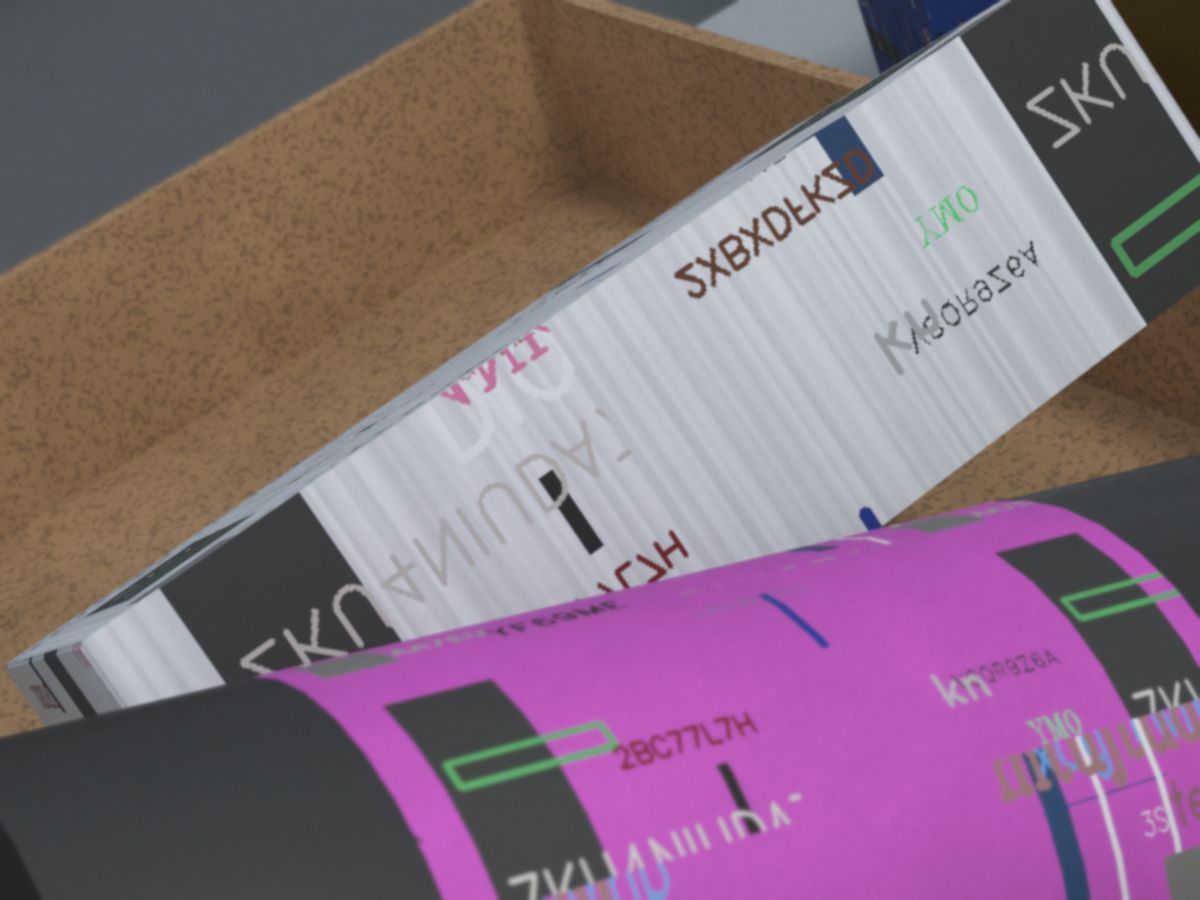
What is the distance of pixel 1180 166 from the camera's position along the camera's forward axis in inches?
17.62

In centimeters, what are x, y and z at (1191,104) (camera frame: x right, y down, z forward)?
(13.9, -8.1, 59.5)

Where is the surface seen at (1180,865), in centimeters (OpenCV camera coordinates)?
(7.2, 5.1, 31.2)

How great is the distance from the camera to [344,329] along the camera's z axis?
811 mm

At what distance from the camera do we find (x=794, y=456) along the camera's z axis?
420 mm

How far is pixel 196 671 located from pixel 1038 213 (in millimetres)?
165

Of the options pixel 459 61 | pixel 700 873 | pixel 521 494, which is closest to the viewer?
pixel 700 873

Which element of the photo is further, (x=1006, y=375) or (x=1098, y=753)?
(x=1006, y=375)

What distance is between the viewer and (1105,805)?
0.31m

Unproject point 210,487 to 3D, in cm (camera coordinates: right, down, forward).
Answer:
(-11.6, 1.1, 75.4)

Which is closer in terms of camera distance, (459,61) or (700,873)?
(700,873)

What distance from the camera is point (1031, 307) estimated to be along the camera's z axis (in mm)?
436

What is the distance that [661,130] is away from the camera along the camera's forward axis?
2.539 feet

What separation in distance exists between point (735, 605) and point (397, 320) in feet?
1.64

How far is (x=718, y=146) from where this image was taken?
747 mm

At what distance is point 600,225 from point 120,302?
0.15 metres

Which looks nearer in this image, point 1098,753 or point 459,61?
point 1098,753

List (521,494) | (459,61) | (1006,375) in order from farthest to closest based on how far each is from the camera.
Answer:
(459,61), (1006,375), (521,494)

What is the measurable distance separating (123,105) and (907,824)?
10.808 feet

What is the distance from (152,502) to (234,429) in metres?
0.04

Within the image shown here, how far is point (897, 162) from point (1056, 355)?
0.143 feet

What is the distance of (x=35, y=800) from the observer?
26.5cm

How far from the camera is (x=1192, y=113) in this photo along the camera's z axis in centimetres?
59.7
